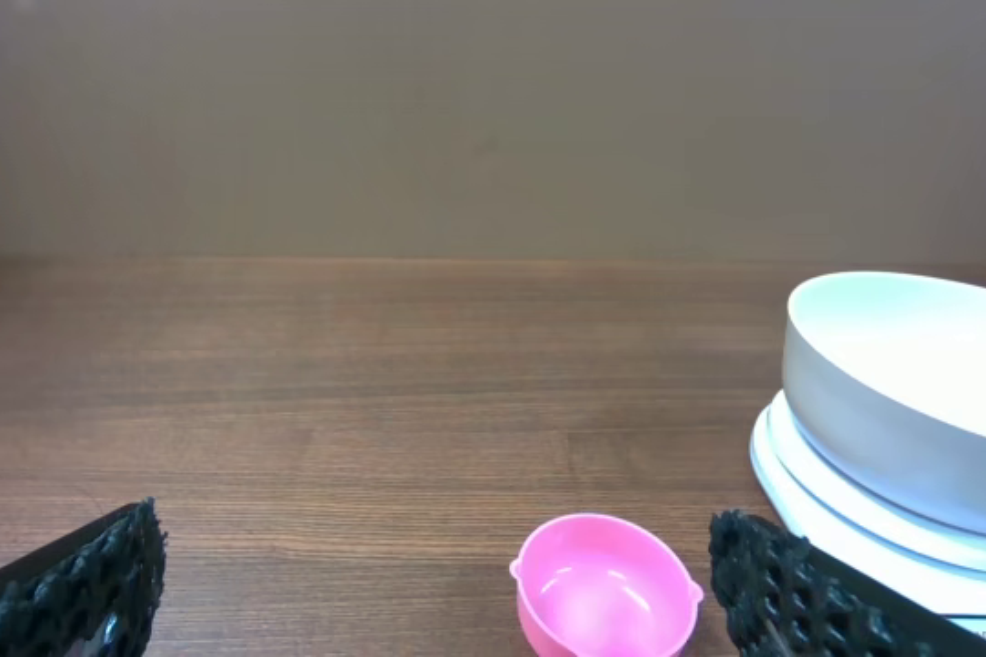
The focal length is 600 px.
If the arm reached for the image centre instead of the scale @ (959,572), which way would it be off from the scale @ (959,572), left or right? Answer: left
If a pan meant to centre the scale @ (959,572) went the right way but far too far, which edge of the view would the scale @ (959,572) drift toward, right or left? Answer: left
